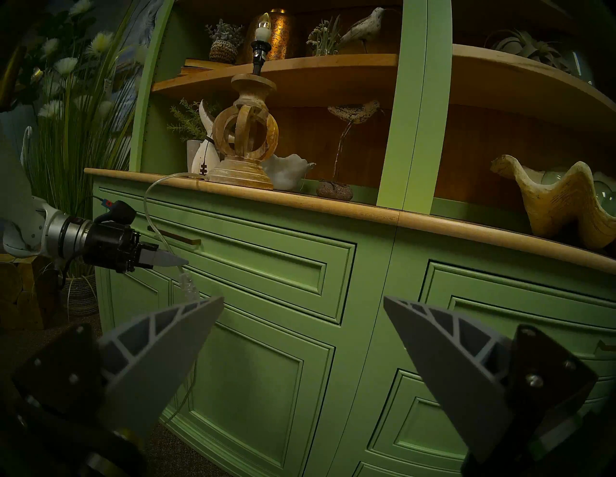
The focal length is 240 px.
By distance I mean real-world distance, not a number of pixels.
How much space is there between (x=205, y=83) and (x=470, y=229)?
30.54 inches

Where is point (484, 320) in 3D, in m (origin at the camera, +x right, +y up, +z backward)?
(0.247, -0.115, -0.286)

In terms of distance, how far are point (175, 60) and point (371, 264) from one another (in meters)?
1.006

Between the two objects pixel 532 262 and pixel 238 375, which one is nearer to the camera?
pixel 532 262

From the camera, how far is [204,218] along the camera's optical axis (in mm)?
467

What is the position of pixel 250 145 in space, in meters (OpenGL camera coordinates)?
(-0.111, 0.188, -0.473)

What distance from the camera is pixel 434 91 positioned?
39.2 centimetres

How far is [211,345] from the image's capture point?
50.5cm

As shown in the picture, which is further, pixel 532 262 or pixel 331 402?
pixel 331 402

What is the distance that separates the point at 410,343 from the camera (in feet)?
0.289

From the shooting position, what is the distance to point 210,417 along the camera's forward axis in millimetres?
557

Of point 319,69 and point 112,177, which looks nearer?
point 319,69

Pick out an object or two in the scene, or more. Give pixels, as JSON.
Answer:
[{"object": "little clear switch block", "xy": [188, 285]}]

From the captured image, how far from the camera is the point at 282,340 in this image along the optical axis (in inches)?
16.61

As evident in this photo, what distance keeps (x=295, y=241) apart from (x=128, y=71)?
1.631 metres

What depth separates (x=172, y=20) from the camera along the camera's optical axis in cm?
68.8

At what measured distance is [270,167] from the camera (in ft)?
1.937

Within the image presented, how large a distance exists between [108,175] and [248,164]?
0.455 metres
